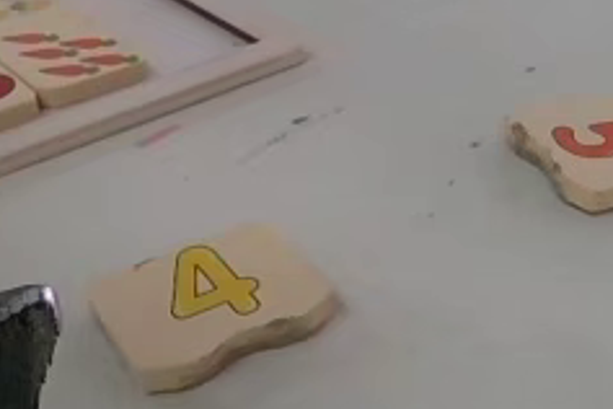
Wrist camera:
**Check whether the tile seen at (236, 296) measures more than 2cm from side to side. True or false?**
True

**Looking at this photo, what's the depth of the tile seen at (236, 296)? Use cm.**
Maybe 17.0cm.

